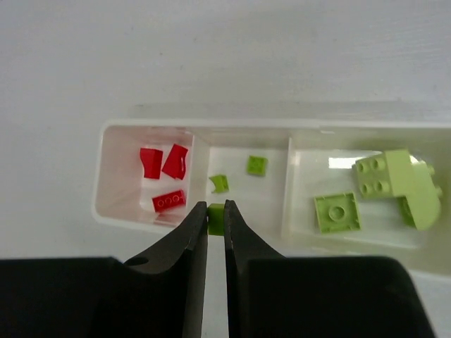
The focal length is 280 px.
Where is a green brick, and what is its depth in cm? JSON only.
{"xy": [215, 213], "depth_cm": 13.8}
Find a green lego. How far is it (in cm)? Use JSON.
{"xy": [337, 211], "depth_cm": 22.5}
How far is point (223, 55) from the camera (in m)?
0.296
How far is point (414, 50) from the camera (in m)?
0.234
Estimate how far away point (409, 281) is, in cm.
3.3
